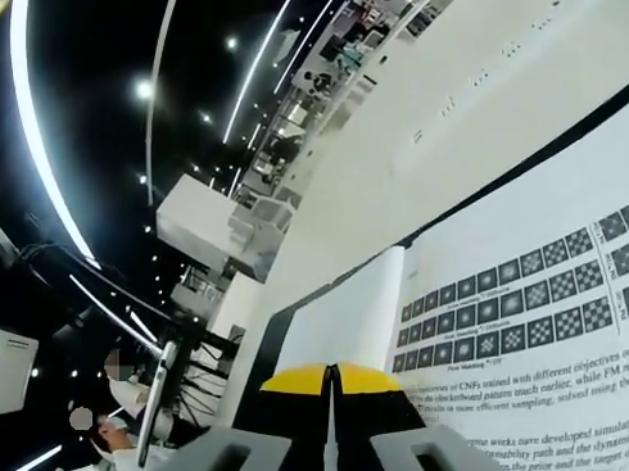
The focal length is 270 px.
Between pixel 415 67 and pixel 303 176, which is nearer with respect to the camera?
pixel 415 67

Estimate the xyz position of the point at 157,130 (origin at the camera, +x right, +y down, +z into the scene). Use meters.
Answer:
(-2.280, -1.543, 3.242)

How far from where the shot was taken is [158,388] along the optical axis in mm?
371

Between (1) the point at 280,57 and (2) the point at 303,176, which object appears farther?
(1) the point at 280,57

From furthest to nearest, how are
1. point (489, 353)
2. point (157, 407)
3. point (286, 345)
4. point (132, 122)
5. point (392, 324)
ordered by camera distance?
point (132, 122) → point (157, 407) → point (286, 345) → point (392, 324) → point (489, 353)

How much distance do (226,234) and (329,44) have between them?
387.8 centimetres

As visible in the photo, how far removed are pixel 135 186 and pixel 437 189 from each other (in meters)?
4.368

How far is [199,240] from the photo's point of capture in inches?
164.60

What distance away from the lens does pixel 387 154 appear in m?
0.289

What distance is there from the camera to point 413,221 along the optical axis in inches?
6.62

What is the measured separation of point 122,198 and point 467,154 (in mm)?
4333

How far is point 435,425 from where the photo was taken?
0.064m

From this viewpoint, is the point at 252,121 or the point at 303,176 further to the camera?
the point at 252,121

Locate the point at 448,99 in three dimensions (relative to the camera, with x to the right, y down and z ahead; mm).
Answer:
(123, -129, 208)

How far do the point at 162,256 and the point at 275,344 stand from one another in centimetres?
521.2

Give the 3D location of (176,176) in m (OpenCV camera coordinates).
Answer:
(-2.460, -1.071, 4.319)

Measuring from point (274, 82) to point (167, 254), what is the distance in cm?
388.2

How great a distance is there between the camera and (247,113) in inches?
187.57

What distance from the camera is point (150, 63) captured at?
2180 millimetres

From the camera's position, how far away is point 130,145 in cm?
284.2

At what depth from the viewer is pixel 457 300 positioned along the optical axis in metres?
0.088

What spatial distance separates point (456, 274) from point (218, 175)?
5378 millimetres

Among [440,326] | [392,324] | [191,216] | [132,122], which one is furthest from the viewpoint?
[191,216]
